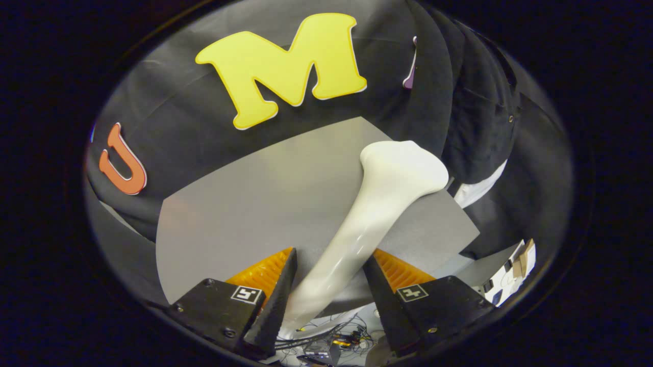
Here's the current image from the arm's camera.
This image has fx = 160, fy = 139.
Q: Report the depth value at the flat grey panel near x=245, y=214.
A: ~17.2 cm.
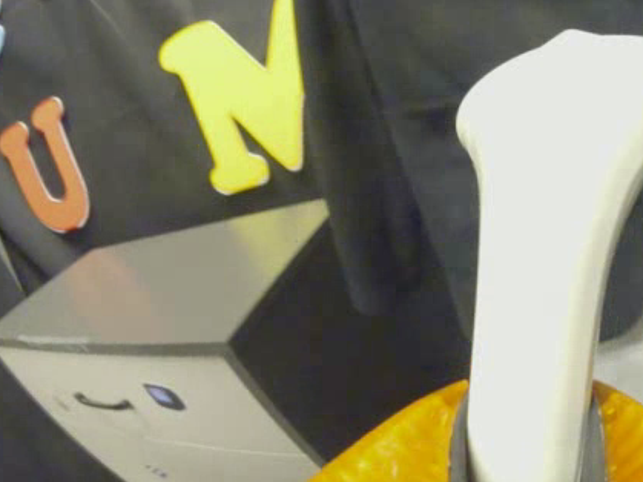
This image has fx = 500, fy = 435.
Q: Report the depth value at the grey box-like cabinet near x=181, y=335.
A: ~40.5 cm.
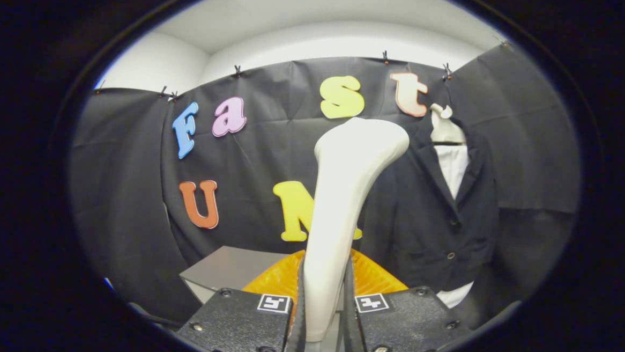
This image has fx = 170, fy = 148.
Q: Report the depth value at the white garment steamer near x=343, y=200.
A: ~12.2 cm.
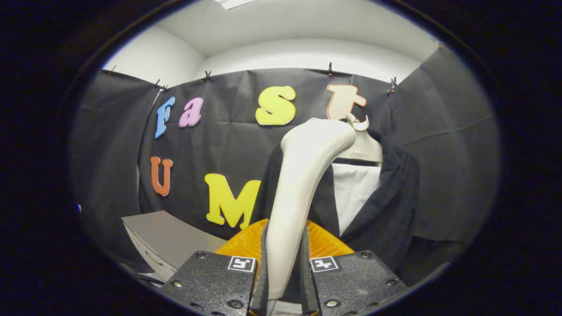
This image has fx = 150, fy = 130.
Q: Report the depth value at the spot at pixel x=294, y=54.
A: ~65.6 cm.
